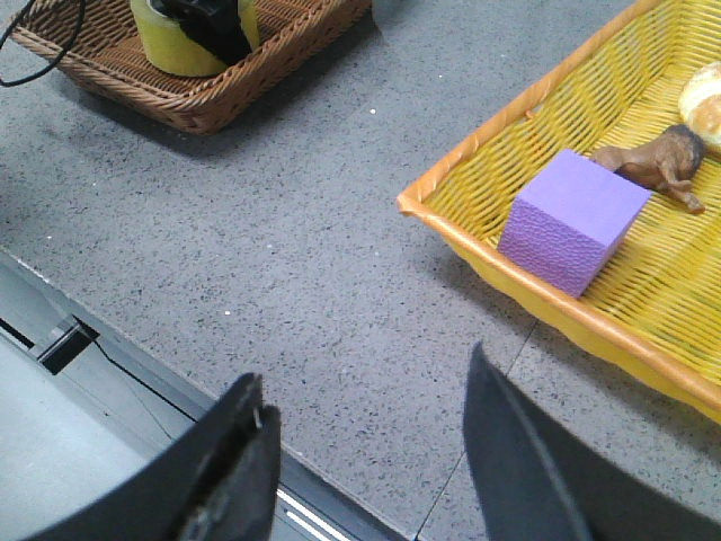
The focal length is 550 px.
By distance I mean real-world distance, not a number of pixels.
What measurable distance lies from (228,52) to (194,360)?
282 millimetres

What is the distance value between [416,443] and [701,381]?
0.146 metres

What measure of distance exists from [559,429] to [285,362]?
280 mm

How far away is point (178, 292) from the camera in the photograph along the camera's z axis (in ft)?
1.272

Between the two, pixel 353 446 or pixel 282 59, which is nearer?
pixel 353 446

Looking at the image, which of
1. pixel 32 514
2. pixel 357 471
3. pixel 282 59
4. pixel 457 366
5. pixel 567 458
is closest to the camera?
pixel 567 458

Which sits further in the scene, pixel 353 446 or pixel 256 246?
pixel 256 246

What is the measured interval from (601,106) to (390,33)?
0.241 metres

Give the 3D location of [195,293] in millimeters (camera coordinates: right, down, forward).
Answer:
(-112, 25, 387)

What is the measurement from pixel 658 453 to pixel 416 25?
47.6cm

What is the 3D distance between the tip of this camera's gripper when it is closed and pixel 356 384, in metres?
0.228

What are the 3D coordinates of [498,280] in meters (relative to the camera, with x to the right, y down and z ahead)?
(0.083, 0.013, 0.326)

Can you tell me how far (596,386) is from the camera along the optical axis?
1.097ft

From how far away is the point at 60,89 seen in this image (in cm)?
54.7

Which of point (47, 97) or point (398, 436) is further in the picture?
point (47, 97)

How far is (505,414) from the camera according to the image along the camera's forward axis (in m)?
0.090

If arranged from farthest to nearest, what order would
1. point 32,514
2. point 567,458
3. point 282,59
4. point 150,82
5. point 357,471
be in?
1. point 32,514
2. point 150,82
3. point 282,59
4. point 357,471
5. point 567,458

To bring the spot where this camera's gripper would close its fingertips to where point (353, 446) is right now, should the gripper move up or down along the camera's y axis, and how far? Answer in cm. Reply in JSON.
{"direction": "down", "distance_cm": 7.6}

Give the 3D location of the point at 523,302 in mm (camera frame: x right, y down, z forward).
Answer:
(100, 27, 335)

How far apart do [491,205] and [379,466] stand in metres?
0.191

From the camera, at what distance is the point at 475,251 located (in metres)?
0.307

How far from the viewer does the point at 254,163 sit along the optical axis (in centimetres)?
47.0

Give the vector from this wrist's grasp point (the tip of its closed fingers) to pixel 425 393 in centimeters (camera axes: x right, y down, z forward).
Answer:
(3.8, 5.0, 21.8)

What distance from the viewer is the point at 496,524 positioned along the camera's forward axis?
89mm

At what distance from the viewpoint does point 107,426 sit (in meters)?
1.179

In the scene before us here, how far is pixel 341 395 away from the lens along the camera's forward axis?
336 mm

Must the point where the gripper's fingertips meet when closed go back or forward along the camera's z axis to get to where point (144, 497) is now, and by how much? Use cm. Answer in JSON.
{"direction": "back", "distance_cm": 4.6}
